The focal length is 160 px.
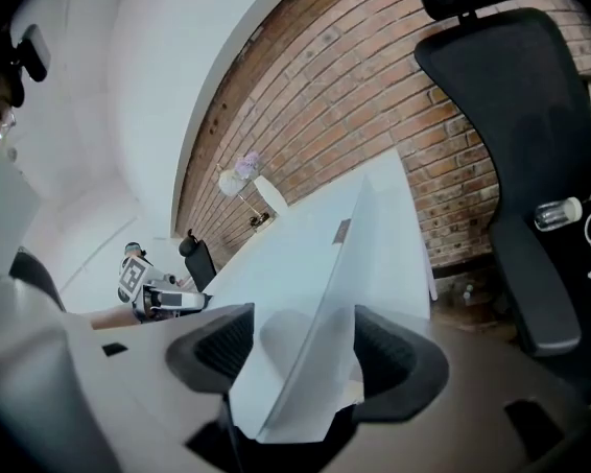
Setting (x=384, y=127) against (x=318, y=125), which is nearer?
(x=384, y=127)

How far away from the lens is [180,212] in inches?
68.85

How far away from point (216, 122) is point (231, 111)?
0.461 ft

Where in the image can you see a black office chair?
(527, 151)

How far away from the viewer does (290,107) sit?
0.52 m

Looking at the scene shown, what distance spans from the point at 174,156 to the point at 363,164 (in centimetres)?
114.1

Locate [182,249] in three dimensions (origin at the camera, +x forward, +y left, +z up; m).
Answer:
(1.329, 1.088, -0.128)

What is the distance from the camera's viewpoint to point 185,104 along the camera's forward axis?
539mm

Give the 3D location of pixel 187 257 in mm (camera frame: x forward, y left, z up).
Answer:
(1406, 1086, -217)

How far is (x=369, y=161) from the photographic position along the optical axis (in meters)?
0.54

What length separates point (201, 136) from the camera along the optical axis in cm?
81.6

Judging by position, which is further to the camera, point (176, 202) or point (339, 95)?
point (176, 202)

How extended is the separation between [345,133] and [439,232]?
1.970 feet

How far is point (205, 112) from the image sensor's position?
0.63 meters

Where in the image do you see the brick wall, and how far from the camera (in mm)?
[382, 99], 375 mm

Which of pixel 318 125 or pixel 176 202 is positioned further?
pixel 176 202

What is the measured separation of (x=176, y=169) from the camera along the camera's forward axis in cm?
91.9

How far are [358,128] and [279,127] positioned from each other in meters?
0.34

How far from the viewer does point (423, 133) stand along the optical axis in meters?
0.38
